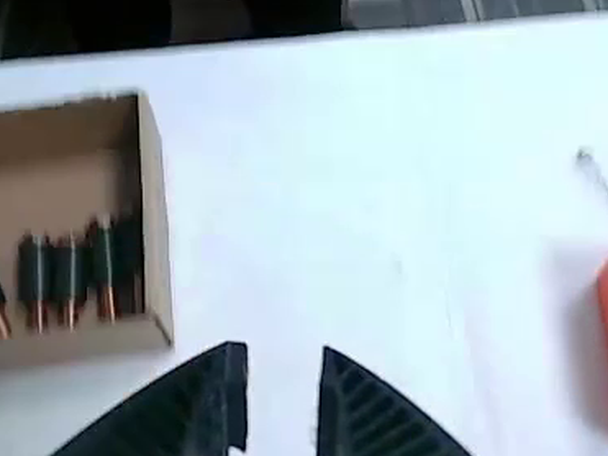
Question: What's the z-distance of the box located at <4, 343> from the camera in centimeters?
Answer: 35.3

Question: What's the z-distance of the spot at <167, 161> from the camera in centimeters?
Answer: 47.3

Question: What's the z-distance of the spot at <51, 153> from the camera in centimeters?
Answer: 46.8

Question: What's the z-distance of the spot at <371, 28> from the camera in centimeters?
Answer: 158.8

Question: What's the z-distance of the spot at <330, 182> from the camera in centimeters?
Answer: 45.7

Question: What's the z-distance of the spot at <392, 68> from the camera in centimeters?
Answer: 50.4

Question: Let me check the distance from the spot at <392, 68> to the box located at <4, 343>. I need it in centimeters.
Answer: 30.2

